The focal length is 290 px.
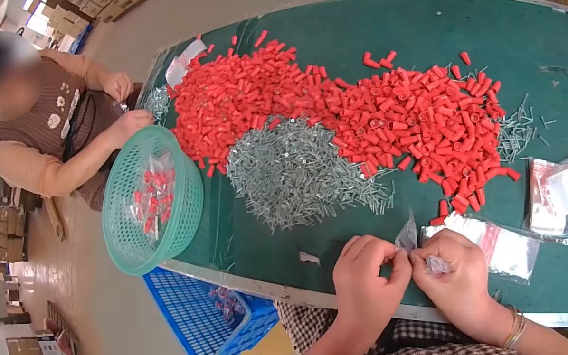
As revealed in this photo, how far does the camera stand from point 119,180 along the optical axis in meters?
0.576

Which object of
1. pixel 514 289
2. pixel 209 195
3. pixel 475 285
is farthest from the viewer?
pixel 209 195

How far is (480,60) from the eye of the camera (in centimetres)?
36.0

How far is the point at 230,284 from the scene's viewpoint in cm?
46.7

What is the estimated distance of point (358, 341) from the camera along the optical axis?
10.45 inches

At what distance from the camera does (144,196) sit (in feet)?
1.921

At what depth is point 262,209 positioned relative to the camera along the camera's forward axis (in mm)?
465

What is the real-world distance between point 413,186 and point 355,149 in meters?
0.096

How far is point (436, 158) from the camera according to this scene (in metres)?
0.341

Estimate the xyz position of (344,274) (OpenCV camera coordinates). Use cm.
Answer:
(6.0, 9.9, 28.3)

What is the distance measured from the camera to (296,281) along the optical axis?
0.412 metres

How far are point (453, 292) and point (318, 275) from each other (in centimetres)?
20.5

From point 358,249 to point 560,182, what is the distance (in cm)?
27.9

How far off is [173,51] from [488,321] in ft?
3.031

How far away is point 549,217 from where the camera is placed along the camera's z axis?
0.251 m

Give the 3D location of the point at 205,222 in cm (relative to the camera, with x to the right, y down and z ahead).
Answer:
(-14.8, 7.8, 52.6)

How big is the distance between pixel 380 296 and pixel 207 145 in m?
0.413

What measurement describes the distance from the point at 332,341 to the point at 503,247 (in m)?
0.247

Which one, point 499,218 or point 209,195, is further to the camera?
point 209,195

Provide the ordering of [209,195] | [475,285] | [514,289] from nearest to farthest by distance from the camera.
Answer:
[475,285], [514,289], [209,195]

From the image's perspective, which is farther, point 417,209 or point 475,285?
point 417,209

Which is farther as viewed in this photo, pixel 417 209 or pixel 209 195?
pixel 209 195

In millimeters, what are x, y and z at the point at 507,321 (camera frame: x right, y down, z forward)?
(242, 157, 223)
